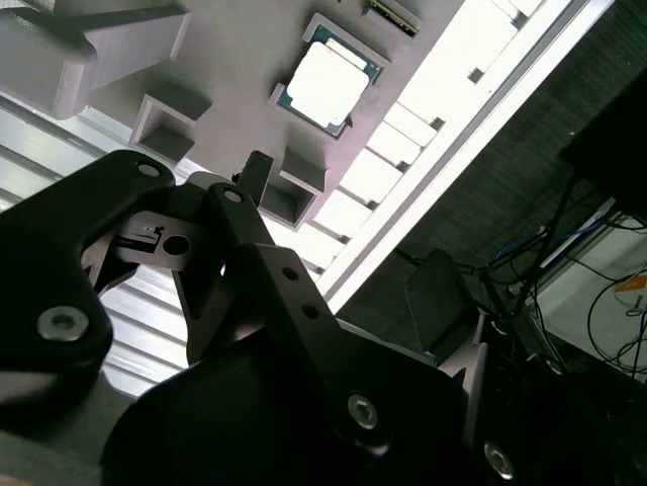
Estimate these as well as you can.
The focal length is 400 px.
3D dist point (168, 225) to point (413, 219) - 260 mm
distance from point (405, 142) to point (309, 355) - 254 mm
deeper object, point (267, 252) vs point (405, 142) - point (405, 142)
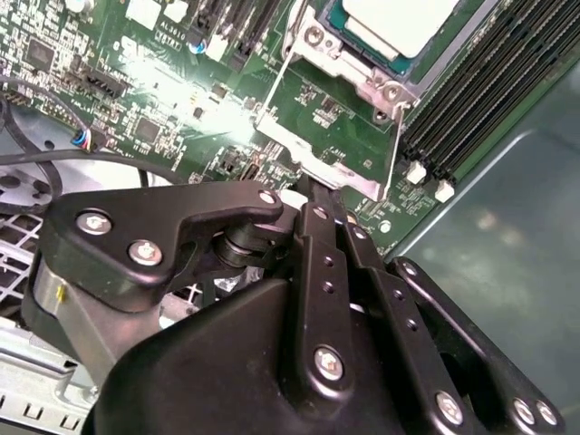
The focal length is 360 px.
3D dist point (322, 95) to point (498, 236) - 110 mm
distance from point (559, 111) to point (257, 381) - 191 mm
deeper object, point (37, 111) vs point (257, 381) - point (37, 111)
